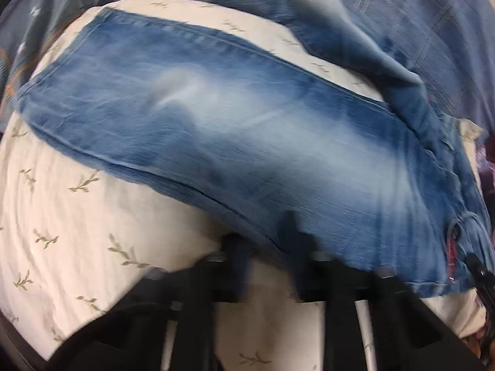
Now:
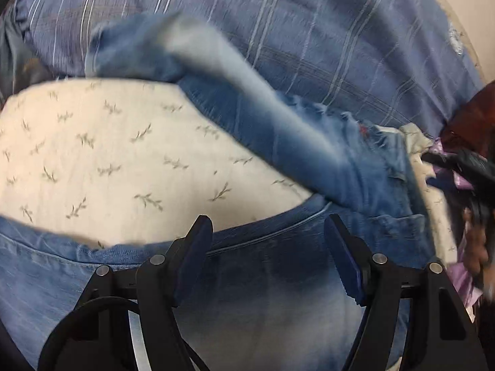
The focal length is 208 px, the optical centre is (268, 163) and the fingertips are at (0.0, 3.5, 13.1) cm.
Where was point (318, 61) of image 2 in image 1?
[402, 44]
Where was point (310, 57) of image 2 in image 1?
[396, 39]
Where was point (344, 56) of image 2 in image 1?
[423, 46]
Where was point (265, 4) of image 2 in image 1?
out of view
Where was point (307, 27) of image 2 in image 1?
[398, 13]
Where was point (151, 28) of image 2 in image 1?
out of view
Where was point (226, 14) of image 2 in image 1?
out of view
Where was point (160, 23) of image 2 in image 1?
out of view
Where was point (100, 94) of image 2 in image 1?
[219, 12]
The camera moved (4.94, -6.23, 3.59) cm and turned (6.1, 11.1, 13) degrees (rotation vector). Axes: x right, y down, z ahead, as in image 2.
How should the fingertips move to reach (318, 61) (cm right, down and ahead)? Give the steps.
Match in image 1: (402, 44)
Lens distortion: too large to triangulate
Estimated depth ≈ 26.4 cm
Right of the camera ≈ 7.2 cm
Down from the camera ≈ -14.4 cm
From the fingertips = (right, down, depth) - fingertips = (7.2, -14.4, 26.4) - (0.0, 3.5, 13.1) = (7.2, -17.9, 13.3) cm
Would the fingertips close on that exact spot? no
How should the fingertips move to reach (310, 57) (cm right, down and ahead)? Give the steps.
Match in image 1: (396, 39)
Lens distortion: too large to triangulate
Estimated depth ≈ 25.9 cm
Right of the camera ≈ 5.8 cm
Down from the camera ≈ -14.6 cm
From the fingertips = (right, down, depth) - fingertips = (5.8, -14.6, 25.9) - (0.0, 3.5, 13.1) = (5.8, -18.1, 12.8) cm
Would the fingertips close on that exact spot? no
